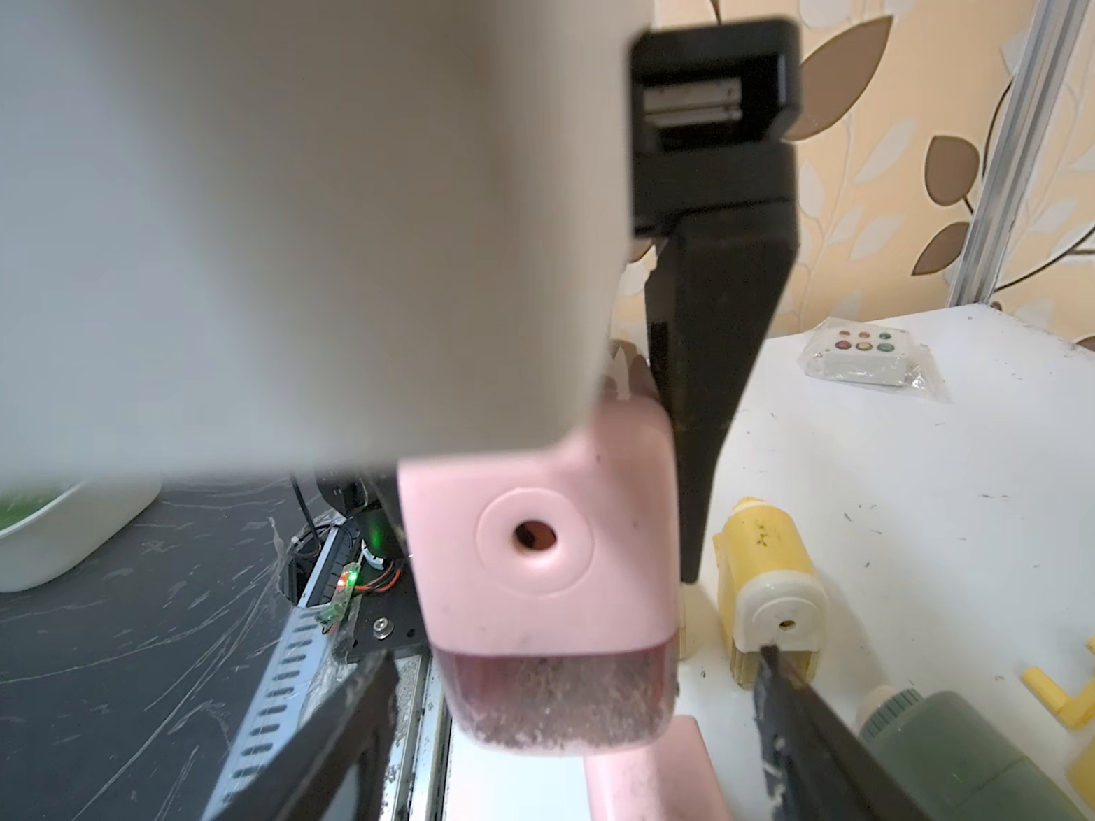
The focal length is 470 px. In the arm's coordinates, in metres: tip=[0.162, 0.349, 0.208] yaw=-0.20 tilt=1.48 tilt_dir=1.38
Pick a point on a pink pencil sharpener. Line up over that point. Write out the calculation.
Pink pencil sharpener: at (543, 537)
Going straight down, the gripper lands at: (578, 680)
Error right in the image ≈ -0.004 m
Error up in the image ≈ 0.010 m
Image right, in the arm's axes = (cos(yaw), sin(yaw)) = (cos(-0.20), sin(-0.20)) = (0.980, -0.199)
Image up, in the arm's axes = (-sin(yaw), cos(yaw)) = (0.199, 0.980)
Move = error right * image right + error up * image up = -0.004 * (0.980, -0.199) + 0.010 * (0.199, 0.980) = (-0.002, 0.011) m
New position = tip + move = (0.162, 0.349) + (-0.002, 0.011) = (0.160, 0.360) m
Distance to move = sqrt((-0.002)^2 + 0.011^2) = 0.011 m
Lined up before the move (within 0.02 m)? 0.011 < 0.02, so yes
